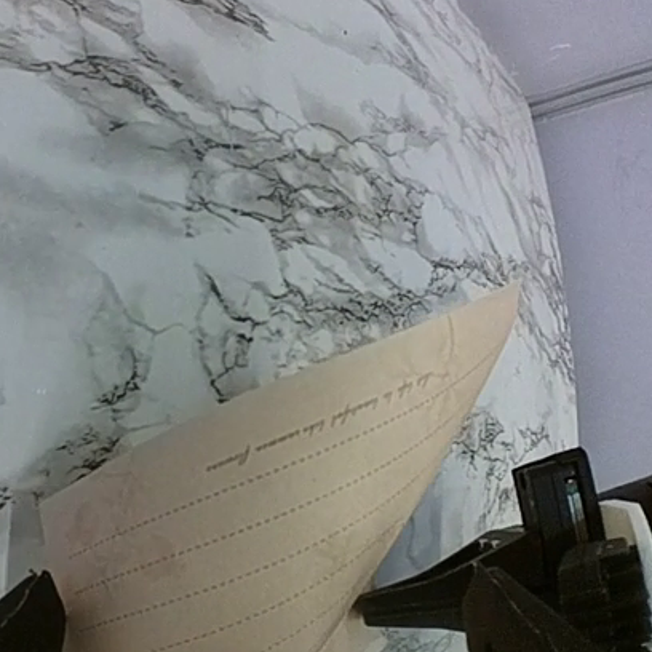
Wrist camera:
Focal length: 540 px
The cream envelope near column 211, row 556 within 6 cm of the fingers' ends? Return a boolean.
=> true
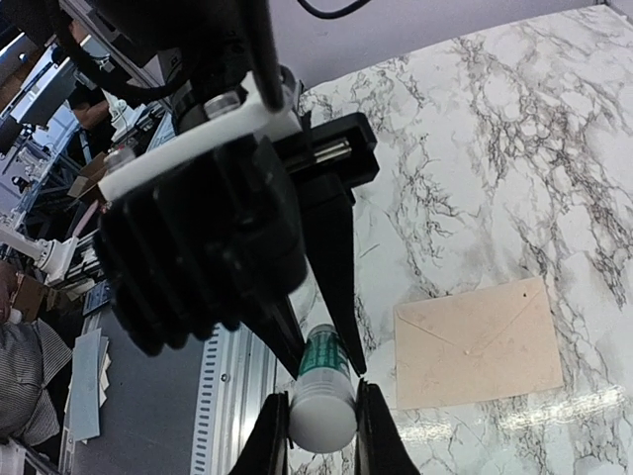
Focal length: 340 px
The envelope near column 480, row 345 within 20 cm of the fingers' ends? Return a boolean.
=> false
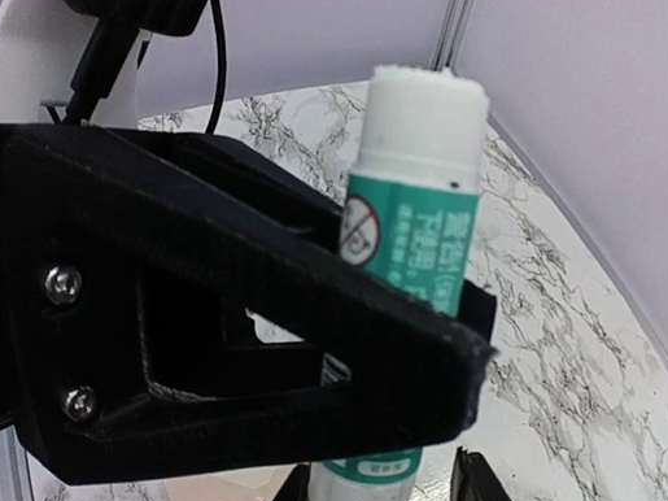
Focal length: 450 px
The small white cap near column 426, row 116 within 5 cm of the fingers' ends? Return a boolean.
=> false
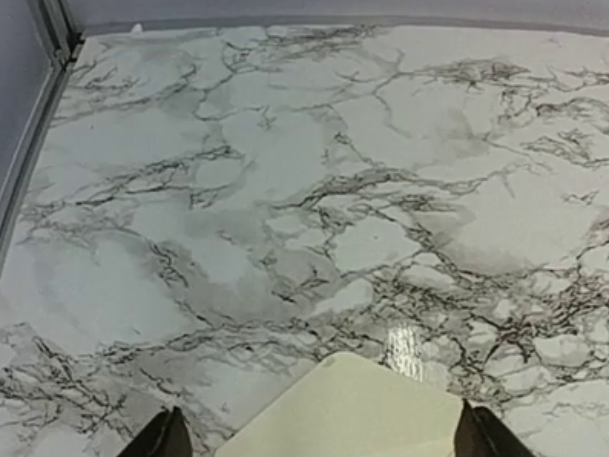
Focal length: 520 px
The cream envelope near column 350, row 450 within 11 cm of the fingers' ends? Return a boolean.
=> false
